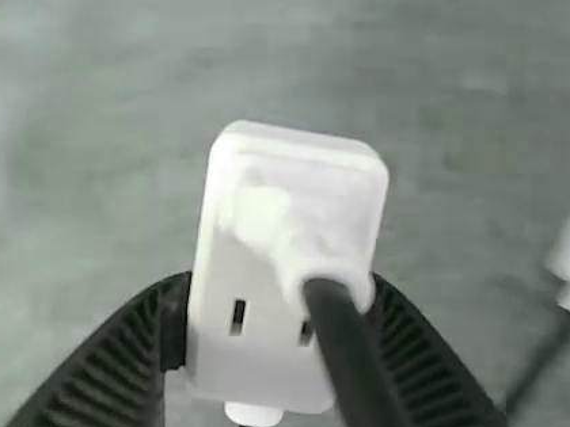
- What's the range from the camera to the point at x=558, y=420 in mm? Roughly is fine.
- It's 204 millimetres away.
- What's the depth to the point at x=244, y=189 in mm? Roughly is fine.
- 107 millimetres.
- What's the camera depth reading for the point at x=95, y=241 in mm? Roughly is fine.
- It's roughly 192 millimetres from the lens.
